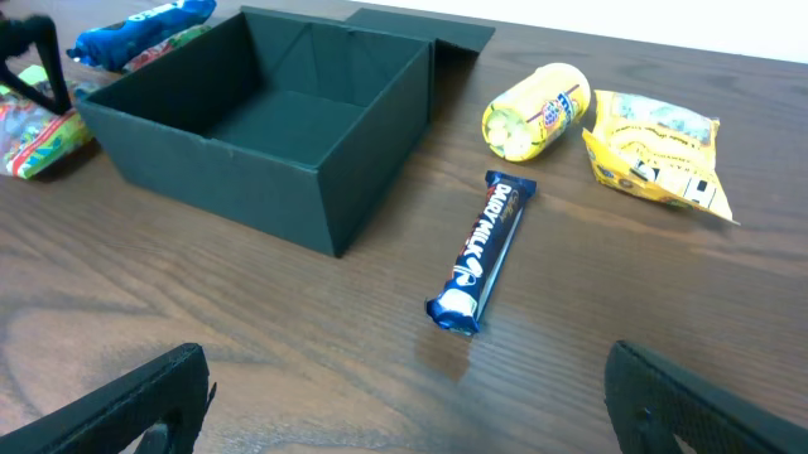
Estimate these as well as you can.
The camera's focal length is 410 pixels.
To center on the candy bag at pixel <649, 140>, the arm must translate right.
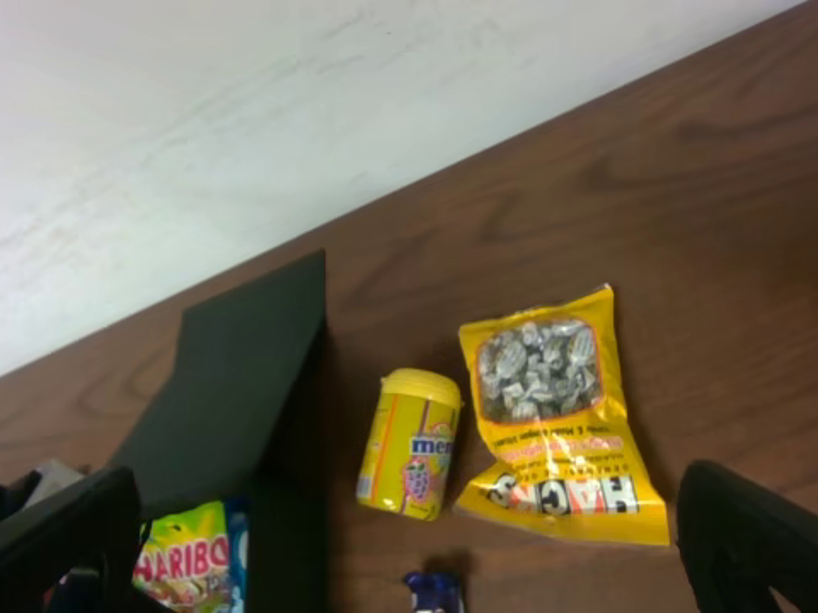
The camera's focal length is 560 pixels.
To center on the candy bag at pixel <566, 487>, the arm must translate right.
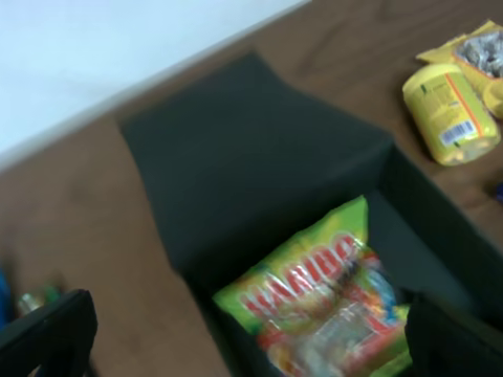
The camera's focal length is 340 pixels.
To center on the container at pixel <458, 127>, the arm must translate right.
